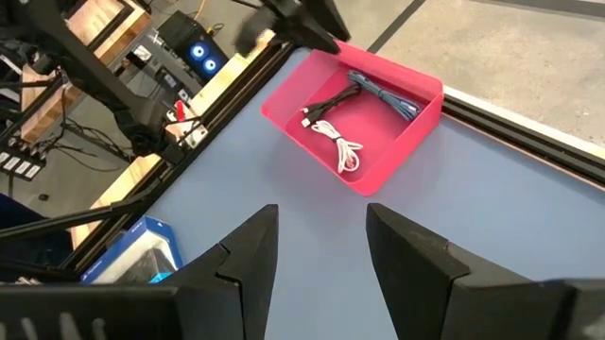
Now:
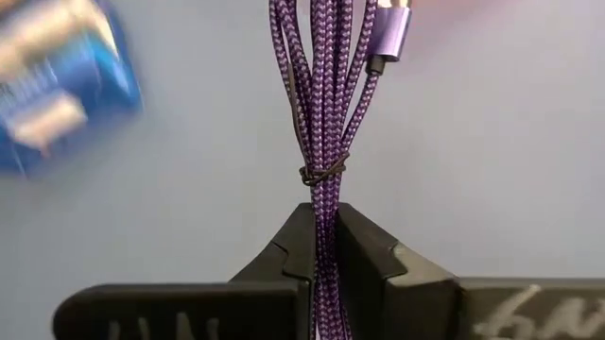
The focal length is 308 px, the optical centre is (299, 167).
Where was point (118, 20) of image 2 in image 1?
[177, 233]
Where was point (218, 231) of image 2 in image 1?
out of view
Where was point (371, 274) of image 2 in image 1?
on the gripper
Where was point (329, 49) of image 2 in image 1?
moved
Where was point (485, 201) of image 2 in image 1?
out of view
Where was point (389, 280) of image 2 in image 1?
on the gripper
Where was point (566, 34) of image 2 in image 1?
[464, 234]
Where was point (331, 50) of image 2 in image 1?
moved
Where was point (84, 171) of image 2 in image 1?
out of view
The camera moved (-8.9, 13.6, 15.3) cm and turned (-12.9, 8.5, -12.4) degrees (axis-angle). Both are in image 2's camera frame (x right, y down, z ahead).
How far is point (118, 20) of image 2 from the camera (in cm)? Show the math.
Same point in image 1: (177, 233)
Lens distortion: small
With the camera's turn undone = (177, 233) rotated by (12.9, -8.5, 12.4) degrees = (118, 131)
Disparity in y = 131 - 20 = 111 px
Pixels from centre = 131 - 167 = -36 px
Depth = (focal length · move down - pixels from centre · move ahead) / disparity = (308 · 13.6 - (-36) · 15.3) / 111 = (4188.8 - (-550.8)) / 111 = 4739.6 / 111 = 42.7 cm
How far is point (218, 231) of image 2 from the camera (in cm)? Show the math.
Same point in image 1: out of view, so can't triangulate
Depth ≈ 26.7 cm
